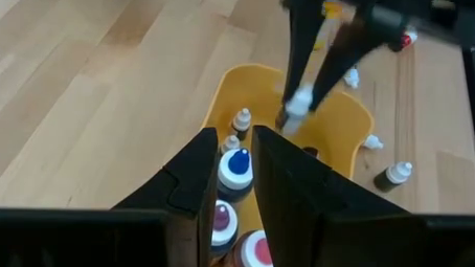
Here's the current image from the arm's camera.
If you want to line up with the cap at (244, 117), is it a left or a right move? right
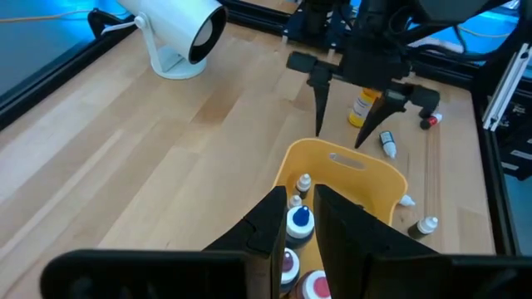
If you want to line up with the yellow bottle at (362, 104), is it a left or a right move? right
